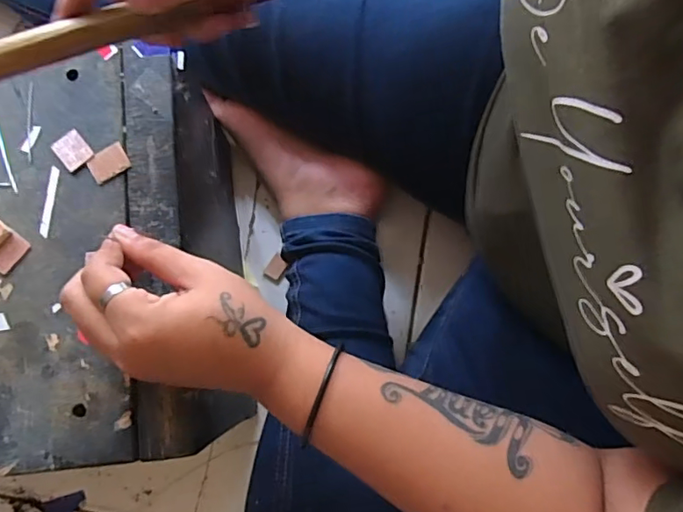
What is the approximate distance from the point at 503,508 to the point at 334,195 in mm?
306

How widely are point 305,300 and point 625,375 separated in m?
0.289

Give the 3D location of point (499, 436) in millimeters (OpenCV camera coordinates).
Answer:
(80, 92, 266)

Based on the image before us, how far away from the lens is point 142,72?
0.346 meters

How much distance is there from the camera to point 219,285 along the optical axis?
27.6cm

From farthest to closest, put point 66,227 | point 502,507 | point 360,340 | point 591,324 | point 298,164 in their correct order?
1. point 298,164
2. point 360,340
3. point 66,227
4. point 502,507
5. point 591,324

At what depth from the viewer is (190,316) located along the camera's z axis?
259 millimetres

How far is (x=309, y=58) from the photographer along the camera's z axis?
44.2 centimetres

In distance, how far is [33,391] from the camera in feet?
1.026

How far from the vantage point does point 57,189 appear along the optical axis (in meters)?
0.334

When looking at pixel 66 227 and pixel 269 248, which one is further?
pixel 269 248

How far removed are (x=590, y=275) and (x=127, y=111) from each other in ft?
0.958

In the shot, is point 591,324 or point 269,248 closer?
point 591,324

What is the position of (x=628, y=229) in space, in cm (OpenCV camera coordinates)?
(10.2, -0.9, 18.8)

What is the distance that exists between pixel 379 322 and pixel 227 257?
0.467 ft

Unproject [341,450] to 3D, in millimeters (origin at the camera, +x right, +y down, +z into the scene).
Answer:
(0, 102, 273)

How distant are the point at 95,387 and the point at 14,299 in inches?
2.99

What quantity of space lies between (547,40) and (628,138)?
56 mm

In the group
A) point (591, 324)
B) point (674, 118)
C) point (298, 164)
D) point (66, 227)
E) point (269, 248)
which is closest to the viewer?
point (674, 118)

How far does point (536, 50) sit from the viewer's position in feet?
0.714

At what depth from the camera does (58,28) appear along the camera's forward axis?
0.263 metres

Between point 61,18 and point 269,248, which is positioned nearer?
point 61,18

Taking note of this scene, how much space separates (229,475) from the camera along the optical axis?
19.94 inches
